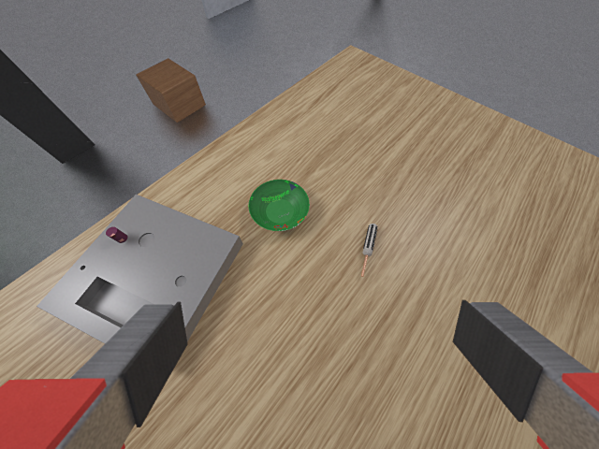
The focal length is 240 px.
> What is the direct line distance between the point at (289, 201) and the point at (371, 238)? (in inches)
6in.
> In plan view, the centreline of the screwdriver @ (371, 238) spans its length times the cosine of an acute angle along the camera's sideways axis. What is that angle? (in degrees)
71°.
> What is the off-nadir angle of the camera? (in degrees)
27°.
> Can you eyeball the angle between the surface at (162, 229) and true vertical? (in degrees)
90°.
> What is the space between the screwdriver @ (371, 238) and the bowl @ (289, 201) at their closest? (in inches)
4in.
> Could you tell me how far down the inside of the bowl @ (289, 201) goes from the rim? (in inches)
1in.
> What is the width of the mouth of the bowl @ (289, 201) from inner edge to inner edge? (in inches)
4in.
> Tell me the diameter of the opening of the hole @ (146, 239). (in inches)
1in.
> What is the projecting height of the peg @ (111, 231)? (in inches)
1in.
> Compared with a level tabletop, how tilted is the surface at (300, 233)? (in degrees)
0°.
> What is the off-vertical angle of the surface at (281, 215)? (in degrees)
90°.
